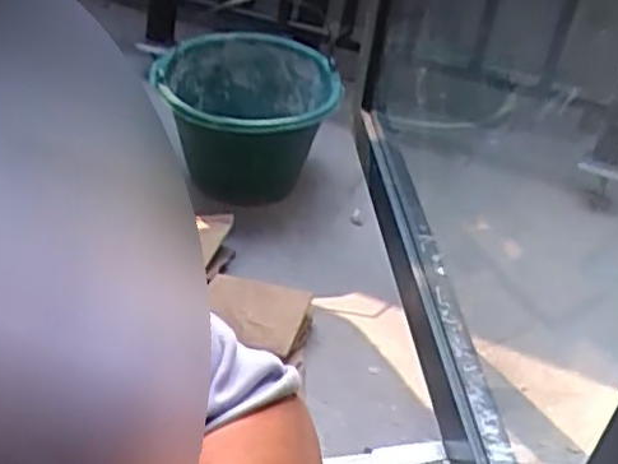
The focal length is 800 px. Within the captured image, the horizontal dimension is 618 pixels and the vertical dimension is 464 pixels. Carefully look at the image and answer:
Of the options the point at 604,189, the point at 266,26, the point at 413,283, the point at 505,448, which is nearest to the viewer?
the point at 505,448

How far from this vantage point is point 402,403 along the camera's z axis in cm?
92.1

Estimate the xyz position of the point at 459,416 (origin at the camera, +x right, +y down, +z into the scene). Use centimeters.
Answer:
(12.0, 14.8, 65.0)

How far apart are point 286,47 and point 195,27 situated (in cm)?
21.3

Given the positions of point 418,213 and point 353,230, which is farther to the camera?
point 353,230

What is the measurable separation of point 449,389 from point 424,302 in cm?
9.3

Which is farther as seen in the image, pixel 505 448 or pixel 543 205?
pixel 543 205

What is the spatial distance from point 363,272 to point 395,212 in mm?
276

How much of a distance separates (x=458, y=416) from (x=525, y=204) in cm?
64.6

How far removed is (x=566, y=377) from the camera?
994mm

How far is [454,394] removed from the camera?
660 mm

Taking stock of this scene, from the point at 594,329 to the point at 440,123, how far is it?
35.5 cm

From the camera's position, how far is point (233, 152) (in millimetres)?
1050

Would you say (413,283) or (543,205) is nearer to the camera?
(413,283)

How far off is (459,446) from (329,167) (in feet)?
2.432

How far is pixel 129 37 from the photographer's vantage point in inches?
49.88

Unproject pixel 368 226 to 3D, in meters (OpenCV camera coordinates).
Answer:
(0.086, -0.008, 1.162)

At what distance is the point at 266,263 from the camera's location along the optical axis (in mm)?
1119

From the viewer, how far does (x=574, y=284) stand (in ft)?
3.764

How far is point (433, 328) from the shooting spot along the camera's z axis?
2.296ft

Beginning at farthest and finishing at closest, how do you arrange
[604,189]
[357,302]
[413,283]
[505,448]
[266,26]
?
[604,189], [266,26], [357,302], [413,283], [505,448]

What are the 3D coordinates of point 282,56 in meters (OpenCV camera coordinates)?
(-0.037, -0.242, 1.108)

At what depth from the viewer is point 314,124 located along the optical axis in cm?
102.9
